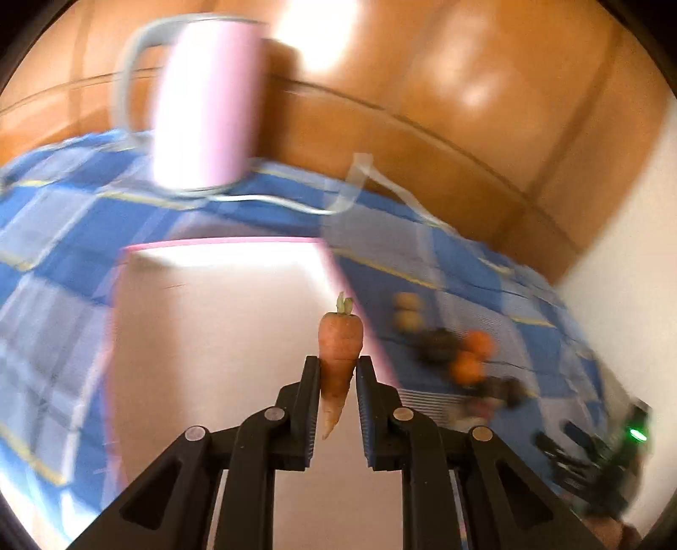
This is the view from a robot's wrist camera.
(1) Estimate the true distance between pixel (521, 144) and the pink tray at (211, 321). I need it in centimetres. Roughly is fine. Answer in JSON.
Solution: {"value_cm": 61}
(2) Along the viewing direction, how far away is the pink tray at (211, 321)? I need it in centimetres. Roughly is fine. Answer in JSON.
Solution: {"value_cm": 19}
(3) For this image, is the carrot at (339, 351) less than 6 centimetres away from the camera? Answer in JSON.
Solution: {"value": false}
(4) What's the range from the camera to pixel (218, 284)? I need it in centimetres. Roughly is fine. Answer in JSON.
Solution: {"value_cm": 22}
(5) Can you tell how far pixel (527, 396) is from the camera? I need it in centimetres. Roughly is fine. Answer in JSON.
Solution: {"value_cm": 28}
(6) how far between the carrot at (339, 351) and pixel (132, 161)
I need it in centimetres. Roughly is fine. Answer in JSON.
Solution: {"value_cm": 47}
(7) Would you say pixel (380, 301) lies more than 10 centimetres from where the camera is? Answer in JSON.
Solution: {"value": true}
